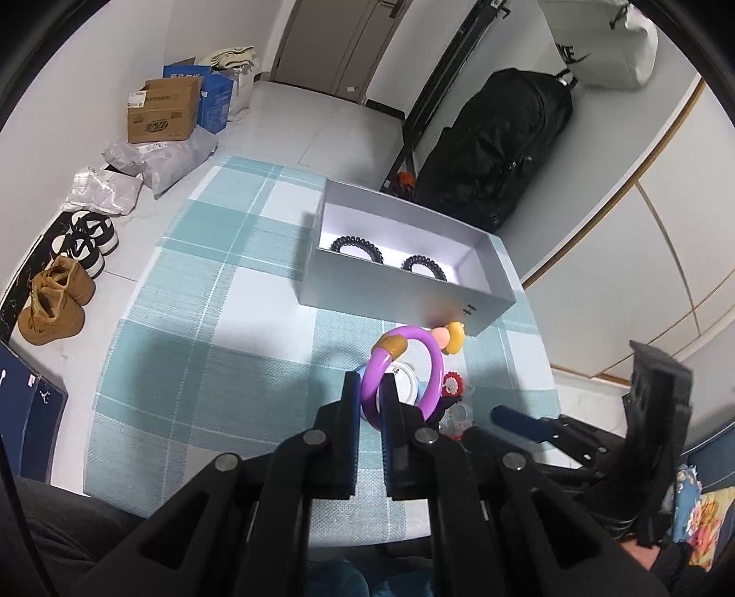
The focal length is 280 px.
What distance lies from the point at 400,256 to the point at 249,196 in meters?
0.18

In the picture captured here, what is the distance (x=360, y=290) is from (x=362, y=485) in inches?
5.47

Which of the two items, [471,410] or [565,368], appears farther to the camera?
[565,368]

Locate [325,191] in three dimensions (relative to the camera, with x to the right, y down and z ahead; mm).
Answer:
(-35, -101, 218)

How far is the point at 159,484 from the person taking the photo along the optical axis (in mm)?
111

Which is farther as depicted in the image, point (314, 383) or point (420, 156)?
point (420, 156)

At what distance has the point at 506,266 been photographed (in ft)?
1.25

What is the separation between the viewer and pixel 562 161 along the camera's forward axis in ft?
1.28

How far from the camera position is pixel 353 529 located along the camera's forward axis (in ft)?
0.46

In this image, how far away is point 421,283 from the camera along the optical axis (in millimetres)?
204

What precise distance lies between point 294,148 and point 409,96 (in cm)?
143.8

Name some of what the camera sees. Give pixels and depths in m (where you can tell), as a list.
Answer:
- open grey cardboard box (404, 290): 0.210 m
- black bag (496, 152): 0.414 m
- bright purple bangle (404, 368)

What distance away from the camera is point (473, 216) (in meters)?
0.52

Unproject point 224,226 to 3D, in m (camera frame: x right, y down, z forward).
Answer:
(-0.134, -0.082, 0.234)

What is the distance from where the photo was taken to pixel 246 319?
19.7cm

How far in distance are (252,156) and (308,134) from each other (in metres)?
0.43

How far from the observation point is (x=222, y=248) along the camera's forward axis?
0.722 ft

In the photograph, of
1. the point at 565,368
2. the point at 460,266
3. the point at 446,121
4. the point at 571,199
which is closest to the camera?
the point at 460,266
